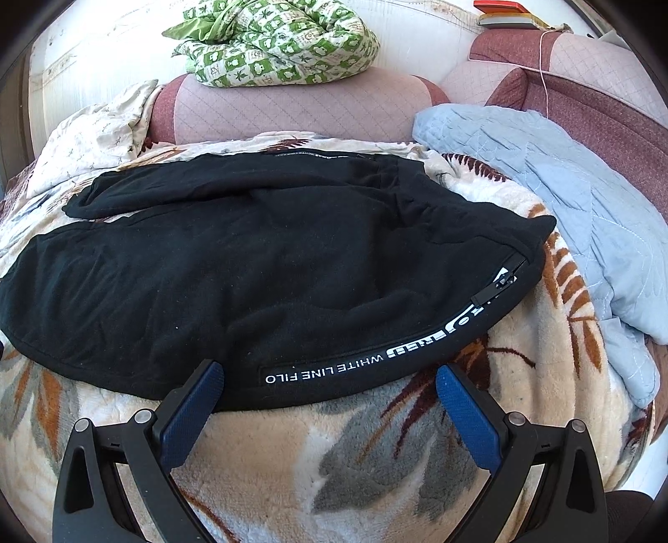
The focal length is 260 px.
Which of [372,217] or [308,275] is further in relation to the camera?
[372,217]

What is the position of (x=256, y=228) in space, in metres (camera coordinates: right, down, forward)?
(-0.052, -0.043, 0.176)

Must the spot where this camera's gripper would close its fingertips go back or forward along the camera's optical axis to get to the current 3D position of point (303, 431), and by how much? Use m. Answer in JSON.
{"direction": "back", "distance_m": 0.037}

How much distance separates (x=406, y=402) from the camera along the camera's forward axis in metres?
0.104

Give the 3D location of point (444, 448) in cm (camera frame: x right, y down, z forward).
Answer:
(5.0, 7.0, 8.7)

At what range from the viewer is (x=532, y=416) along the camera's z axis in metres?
0.093

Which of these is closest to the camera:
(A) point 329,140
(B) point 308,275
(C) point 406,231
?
(B) point 308,275

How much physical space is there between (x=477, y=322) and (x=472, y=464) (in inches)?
2.70

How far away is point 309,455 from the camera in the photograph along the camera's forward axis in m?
0.085

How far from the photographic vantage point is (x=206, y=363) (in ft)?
0.315

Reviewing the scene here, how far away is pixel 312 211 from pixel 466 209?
0.395 ft

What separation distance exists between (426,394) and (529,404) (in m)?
0.066

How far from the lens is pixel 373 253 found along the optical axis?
0.153 m

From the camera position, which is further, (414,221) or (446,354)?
(414,221)

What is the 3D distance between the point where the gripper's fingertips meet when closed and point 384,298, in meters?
0.041

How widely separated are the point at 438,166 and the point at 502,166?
0.316 ft

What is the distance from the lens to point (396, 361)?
0.112 meters

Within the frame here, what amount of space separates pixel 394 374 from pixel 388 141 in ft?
1.914

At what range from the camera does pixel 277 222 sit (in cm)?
18.3

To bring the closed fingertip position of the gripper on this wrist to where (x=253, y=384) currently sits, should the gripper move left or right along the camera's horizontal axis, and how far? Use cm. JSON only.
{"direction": "left", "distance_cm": 3.4}

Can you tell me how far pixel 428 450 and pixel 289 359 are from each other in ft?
0.245

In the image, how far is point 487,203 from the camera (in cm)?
17.6

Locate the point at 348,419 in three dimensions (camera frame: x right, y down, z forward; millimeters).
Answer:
(8, 55, 98)

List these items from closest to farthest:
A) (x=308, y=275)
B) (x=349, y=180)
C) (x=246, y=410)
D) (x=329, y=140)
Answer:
1. (x=246, y=410)
2. (x=308, y=275)
3. (x=349, y=180)
4. (x=329, y=140)

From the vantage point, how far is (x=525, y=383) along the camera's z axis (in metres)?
0.108

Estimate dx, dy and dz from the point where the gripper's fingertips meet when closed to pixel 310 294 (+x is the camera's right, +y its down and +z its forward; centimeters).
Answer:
(-1.1, -3.3, 0.6)

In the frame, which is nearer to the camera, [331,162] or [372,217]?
[372,217]
